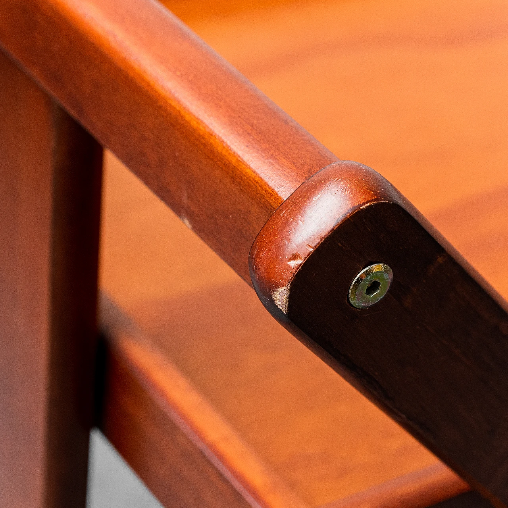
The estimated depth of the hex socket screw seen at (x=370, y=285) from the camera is 33.1 centimetres.
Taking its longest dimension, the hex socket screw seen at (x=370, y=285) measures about 1.4 centimetres.
